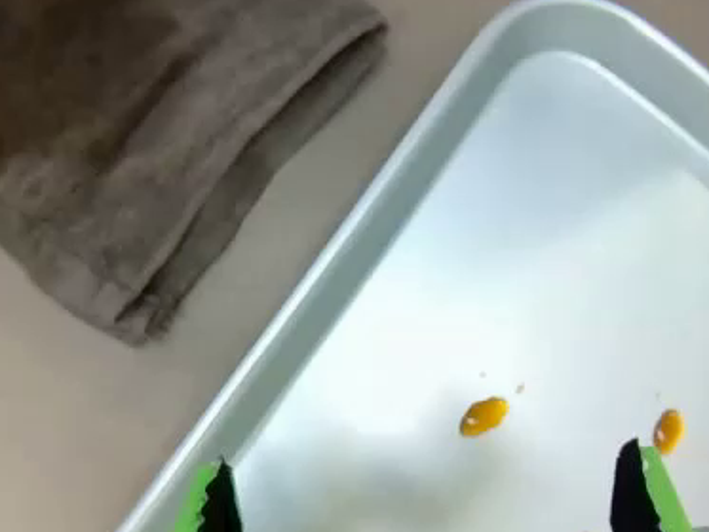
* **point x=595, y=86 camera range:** 27 cm.
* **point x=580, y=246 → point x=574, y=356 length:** 4 cm.
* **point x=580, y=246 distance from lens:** 26 cm.
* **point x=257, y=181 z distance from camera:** 25 cm.
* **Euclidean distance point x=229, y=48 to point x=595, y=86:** 15 cm.
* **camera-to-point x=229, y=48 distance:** 25 cm.
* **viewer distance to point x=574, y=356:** 25 cm.
